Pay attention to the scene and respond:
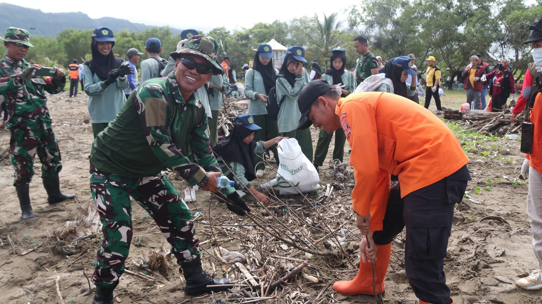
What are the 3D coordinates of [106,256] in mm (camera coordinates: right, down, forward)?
(-1110, 707, 2289)

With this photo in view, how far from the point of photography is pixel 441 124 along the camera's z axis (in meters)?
1.97

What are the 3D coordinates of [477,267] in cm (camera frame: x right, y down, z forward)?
(184, 103, 302)

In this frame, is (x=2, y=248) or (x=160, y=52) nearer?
(x=2, y=248)

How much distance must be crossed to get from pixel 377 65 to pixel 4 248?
5785 millimetres

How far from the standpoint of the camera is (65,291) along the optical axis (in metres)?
2.85

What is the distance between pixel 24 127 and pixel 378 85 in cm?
450

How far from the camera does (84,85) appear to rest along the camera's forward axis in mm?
4496

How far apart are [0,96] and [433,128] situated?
481cm

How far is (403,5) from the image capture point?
34344 mm

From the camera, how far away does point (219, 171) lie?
2707 mm

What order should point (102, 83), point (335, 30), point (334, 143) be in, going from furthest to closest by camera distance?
point (335, 30)
point (334, 143)
point (102, 83)

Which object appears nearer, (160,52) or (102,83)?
(102,83)

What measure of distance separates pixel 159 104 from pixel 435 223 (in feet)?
5.82

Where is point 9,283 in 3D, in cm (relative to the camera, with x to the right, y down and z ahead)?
(-230, 116, 298)

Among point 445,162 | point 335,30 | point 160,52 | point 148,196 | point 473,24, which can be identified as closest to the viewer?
point 445,162

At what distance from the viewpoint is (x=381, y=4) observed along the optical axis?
34.8 meters

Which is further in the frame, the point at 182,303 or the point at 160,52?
the point at 160,52

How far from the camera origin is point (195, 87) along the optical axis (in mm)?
2359

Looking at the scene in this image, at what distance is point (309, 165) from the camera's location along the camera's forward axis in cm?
452

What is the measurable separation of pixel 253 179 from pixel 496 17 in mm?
31157

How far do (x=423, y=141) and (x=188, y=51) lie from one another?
1565 mm

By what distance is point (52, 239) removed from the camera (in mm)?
3609
